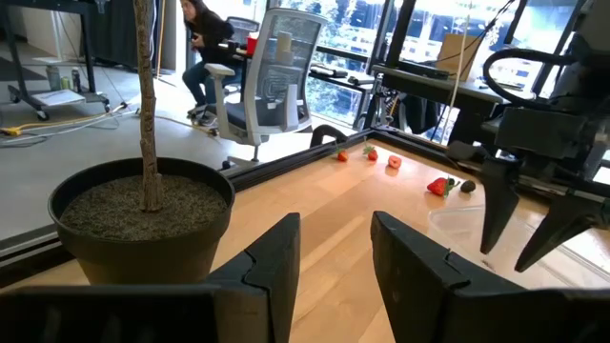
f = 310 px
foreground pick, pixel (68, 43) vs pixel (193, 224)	pixel (193, 224)
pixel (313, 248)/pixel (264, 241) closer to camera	pixel (264, 241)
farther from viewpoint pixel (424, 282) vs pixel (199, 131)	pixel (199, 131)
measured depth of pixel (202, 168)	29.0 centimetres
